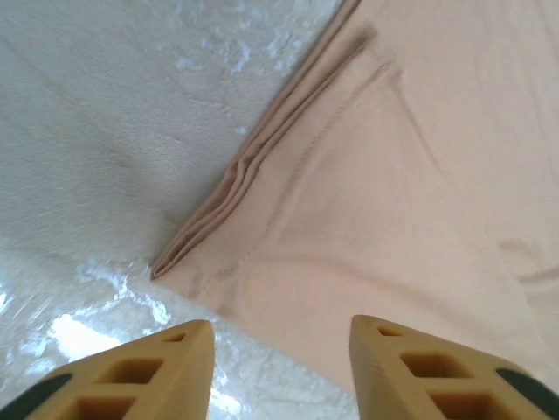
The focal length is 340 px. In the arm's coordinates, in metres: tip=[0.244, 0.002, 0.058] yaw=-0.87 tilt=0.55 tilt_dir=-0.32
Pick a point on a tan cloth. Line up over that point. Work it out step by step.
Tan cloth: at (346, 210)
Going straight down, the gripper lands at: (219, 271)
Error right in the image ~ 0.063 m
Error up in the image ~ 0.020 m
Image right, in the arm's axes = (cos(yaw), sin(yaw)) = (cos(-0.87), sin(-0.87)) = (0.645, -0.764)
Image up, in the arm's axes = (-sin(yaw), cos(yaw)) = (0.764, 0.645)
Move = error right * image right + error up * image up = 0.063 * (0.645, -0.764) + 0.020 * (0.764, 0.645) = (0.056, -0.035) m
Target = tip + move = (0.244, 0.002) + (0.056, -0.035) = (0.300, -0.033) m
Distance to move = sqrt(0.056**2 + (-0.035)**2) = 0.066 m
Lined up to begin with (within 0.02 m)? 0.066 >= 0.02, so no
